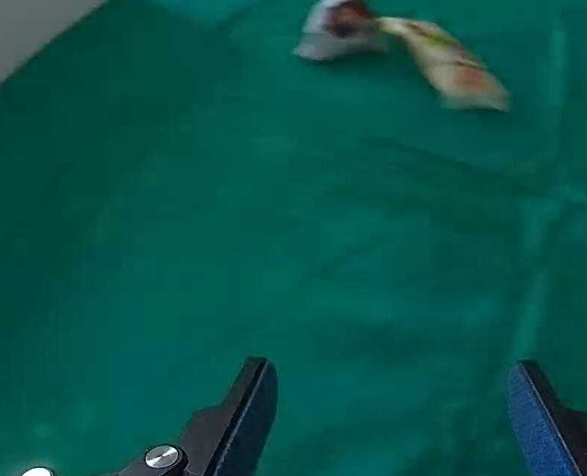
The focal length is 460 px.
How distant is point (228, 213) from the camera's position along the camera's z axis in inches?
7.61

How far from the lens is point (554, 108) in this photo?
0.739 ft

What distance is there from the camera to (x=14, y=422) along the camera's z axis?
5.66 inches

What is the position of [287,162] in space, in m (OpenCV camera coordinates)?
(-0.003, -0.035, 0.209)

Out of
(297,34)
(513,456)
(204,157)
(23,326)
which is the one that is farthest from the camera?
(297,34)

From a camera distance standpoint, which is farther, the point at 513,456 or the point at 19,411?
the point at 19,411

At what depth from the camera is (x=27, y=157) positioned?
23.7 centimetres

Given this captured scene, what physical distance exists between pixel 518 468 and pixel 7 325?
207mm

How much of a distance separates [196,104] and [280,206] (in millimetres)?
94

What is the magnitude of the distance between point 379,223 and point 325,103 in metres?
0.086

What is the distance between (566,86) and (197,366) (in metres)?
0.263

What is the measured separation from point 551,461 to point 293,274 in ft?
0.381

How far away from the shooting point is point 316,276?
0.558 feet

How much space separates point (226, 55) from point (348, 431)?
236 mm

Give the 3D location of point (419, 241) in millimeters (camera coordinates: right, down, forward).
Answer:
(49, 1, 176)

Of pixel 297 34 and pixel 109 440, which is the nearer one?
pixel 109 440

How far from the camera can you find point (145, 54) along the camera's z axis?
11.42 inches

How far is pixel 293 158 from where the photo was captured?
211mm

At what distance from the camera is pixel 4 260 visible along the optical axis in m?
0.192

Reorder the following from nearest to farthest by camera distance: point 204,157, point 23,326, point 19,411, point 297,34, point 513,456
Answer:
point 513,456 < point 19,411 < point 23,326 < point 204,157 < point 297,34

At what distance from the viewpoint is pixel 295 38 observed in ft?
0.929

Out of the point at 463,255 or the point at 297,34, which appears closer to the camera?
the point at 463,255

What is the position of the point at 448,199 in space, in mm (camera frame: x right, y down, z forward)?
(66, -17, 188)
